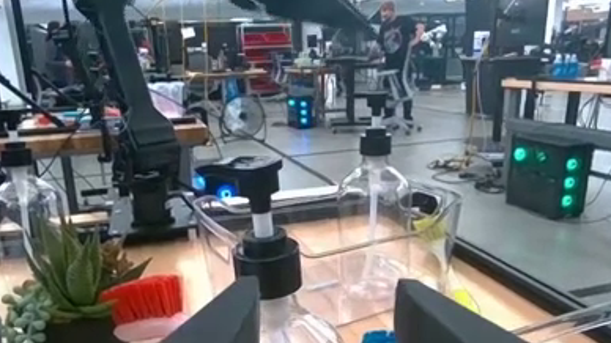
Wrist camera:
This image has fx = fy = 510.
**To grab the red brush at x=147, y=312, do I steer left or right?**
I'm going with left.

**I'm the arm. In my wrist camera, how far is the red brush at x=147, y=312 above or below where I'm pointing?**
A correction of 14.8 centimeters down.

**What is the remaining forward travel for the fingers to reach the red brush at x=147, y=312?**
Close to 24.9 centimeters.

